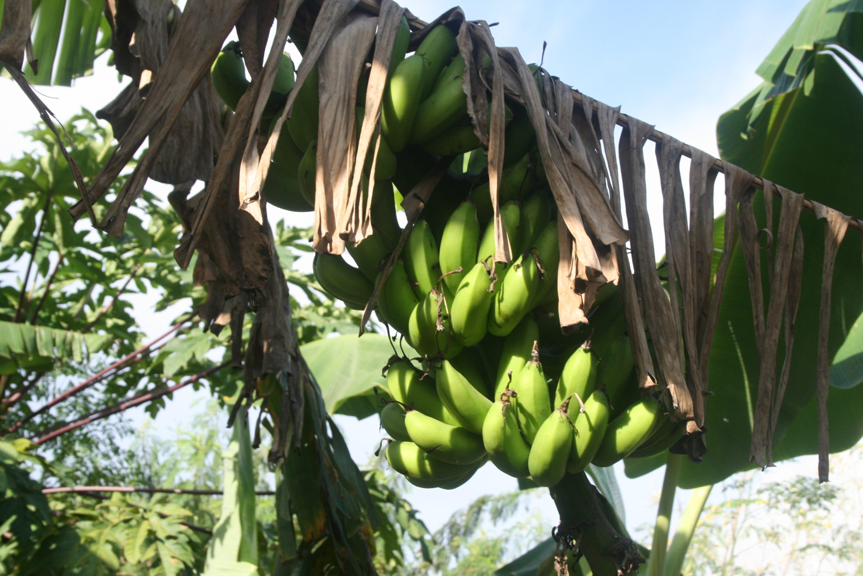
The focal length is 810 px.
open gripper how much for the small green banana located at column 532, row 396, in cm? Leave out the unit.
3.3
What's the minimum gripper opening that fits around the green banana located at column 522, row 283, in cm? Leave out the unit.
3.4
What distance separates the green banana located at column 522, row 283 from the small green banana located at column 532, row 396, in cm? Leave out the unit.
11.5
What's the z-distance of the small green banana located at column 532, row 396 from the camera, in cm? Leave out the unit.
81.4
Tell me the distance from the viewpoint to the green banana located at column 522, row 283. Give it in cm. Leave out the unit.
82.4
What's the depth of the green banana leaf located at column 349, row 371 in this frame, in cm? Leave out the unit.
163.2
